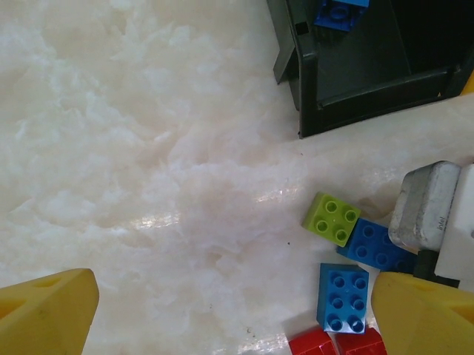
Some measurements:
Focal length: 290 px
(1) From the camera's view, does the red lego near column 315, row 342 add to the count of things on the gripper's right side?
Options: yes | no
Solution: yes
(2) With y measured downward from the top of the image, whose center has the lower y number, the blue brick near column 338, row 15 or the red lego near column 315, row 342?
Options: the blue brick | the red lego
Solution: the blue brick
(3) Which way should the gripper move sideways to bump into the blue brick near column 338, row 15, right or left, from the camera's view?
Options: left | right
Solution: right
